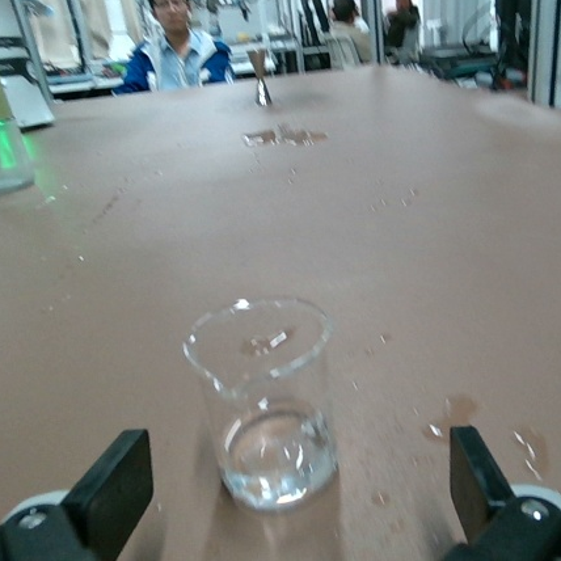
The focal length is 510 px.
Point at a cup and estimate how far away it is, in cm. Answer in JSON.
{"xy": [256, 351], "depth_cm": 26.9}
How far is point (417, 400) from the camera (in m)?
0.224
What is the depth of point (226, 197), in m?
0.528
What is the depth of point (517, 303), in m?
0.289
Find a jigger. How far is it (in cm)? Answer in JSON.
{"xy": [264, 98], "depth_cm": 117.3}
